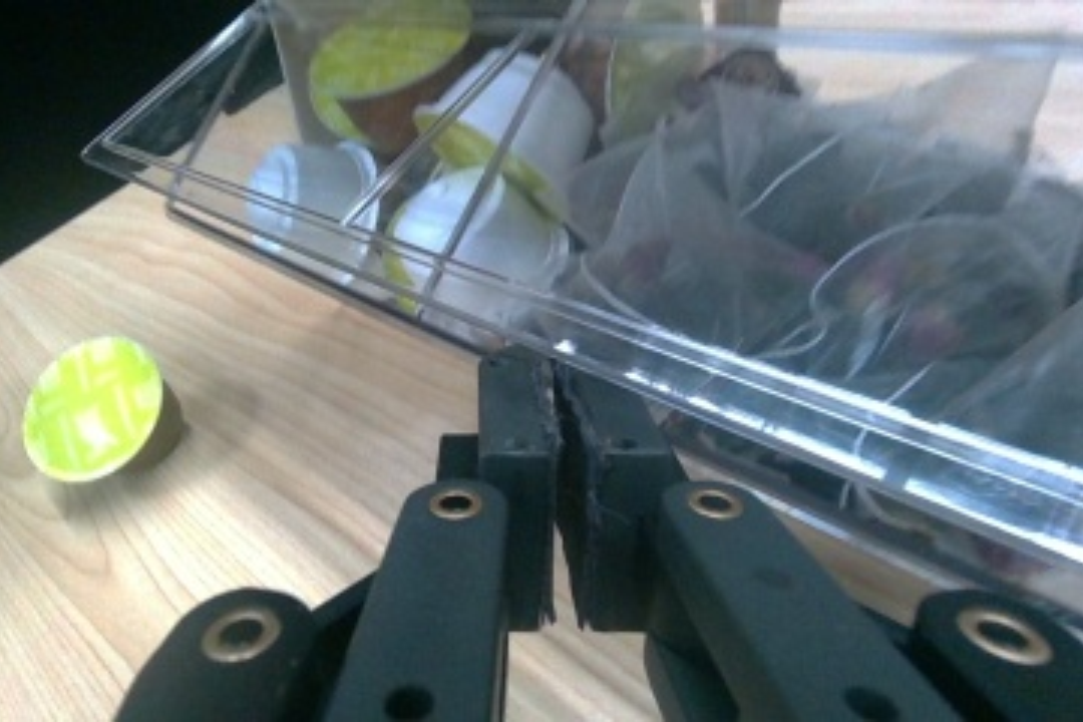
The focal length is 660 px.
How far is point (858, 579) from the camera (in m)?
0.160
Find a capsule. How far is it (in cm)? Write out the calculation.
Pixel: (94, 407)
Endpoints: (26, 428), (165, 391)
Size in pixels = √((165 - 26)² + (428 - 391)²) = 144 px
Real size ≈ 5.2 cm
Distance from the camera = focal length · real size / size in pixels = 660 · 5.2 / 144 = 23.8 cm
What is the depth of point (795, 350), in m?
0.126
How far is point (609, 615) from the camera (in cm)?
8.0
